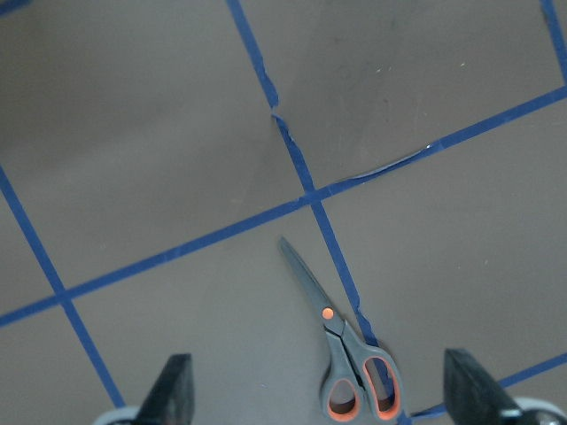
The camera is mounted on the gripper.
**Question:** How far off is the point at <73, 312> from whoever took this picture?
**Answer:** approx. 0.367 m

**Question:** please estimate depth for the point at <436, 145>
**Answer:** approx. 0.352 m

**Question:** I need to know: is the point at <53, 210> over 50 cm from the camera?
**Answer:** no

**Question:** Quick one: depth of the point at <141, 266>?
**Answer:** approx. 0.362 m

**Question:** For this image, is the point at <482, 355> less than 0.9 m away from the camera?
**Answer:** yes

